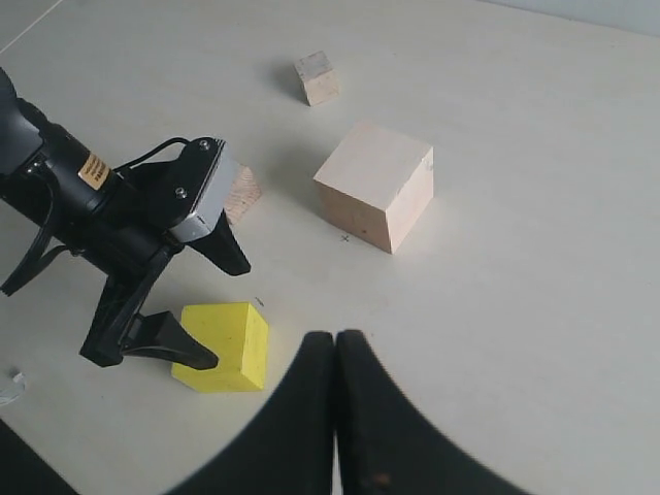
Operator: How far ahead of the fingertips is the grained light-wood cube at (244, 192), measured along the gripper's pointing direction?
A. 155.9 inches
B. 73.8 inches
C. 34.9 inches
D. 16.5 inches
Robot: D
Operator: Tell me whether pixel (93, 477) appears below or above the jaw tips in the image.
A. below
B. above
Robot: A
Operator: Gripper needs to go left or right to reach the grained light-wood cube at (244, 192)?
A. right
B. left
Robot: B
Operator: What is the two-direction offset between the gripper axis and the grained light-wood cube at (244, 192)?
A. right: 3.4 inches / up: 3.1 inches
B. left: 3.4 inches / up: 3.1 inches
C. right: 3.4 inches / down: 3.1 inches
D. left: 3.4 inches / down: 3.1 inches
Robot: D
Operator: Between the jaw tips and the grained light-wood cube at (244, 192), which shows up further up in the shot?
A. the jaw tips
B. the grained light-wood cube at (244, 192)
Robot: B
